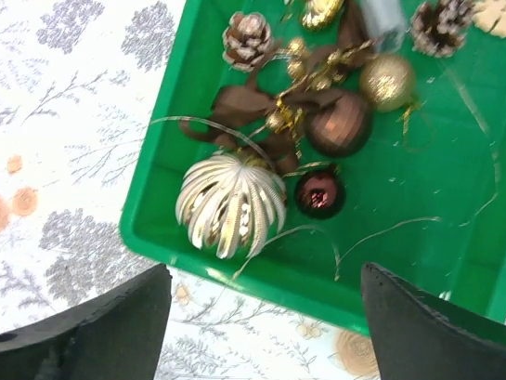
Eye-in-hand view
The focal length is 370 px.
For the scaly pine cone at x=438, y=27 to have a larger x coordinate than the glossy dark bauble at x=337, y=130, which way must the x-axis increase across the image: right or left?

right

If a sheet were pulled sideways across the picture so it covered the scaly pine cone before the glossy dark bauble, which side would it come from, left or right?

right

